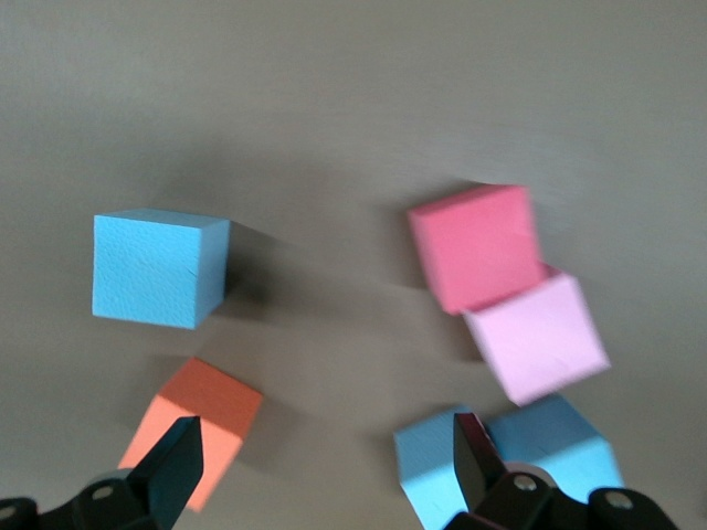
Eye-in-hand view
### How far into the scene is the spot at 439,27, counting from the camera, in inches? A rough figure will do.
Close to 11 inches.

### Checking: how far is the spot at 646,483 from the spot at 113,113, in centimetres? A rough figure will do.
approx 49 centimetres

